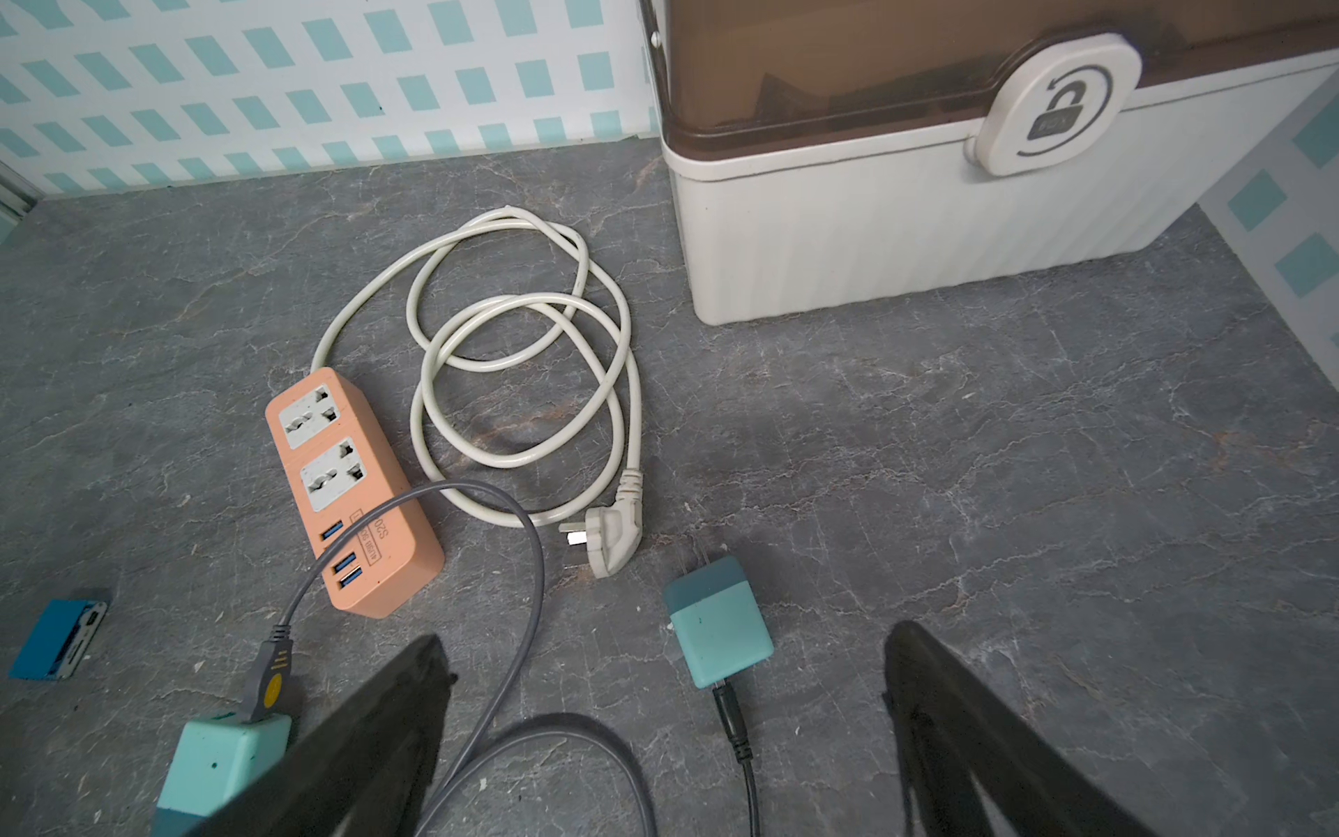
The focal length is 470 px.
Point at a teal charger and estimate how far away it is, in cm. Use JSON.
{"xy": [722, 635], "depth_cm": 22.3}
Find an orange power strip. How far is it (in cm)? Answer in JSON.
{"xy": [341, 466], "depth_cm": 28.6}
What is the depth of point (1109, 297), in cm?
31.3
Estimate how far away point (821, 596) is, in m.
0.25
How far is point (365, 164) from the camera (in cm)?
53.5
